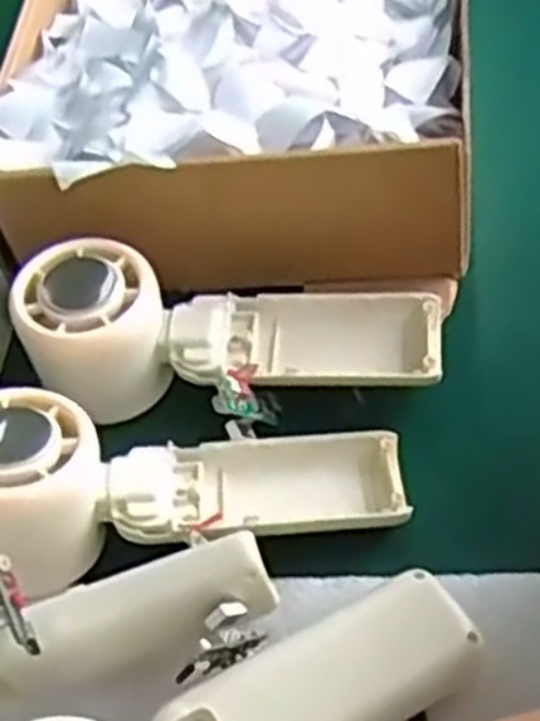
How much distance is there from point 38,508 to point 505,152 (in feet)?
0.918

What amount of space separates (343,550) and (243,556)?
5.8 centimetres

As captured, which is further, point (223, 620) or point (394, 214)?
point (394, 214)

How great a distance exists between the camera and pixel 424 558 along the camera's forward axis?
0.353m

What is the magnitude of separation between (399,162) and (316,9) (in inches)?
4.49

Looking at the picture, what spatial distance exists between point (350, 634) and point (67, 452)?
4.58 inches

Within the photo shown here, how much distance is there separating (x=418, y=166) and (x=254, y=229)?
75 mm

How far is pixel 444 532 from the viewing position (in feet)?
1.179

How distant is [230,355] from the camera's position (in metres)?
0.407

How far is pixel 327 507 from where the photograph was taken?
38.0cm

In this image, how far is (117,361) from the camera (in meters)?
0.395

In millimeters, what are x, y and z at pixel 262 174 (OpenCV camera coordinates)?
(-2, -73, 407)

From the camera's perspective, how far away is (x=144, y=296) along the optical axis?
1.308ft

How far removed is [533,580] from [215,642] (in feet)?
0.372

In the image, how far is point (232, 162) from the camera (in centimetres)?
40.3

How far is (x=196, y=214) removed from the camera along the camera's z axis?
42.5 cm

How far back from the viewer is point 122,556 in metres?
0.369

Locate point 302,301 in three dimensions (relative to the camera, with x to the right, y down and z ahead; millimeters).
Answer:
(14, -24, 418)

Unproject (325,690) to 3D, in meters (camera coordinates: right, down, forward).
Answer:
(0.017, 0.100, 0.299)
